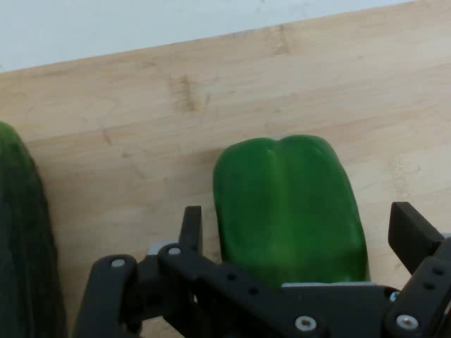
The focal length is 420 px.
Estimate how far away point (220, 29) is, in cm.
26.0
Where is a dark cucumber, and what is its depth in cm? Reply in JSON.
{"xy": [32, 303], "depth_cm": 18.3}
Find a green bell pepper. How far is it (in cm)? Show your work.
Position in the image: (289, 220)
Edge pixels: (217, 216), (356, 206)
Size in pixels = √((356 - 217)² + (216 - 206)²) = 139 px
Physical size ≈ 5.6 cm
Depth = focal length · physical size / size in pixels = 420 · 5.6 / 139 = 16.9 cm
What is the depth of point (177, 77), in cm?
24.2
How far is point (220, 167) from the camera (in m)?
0.183
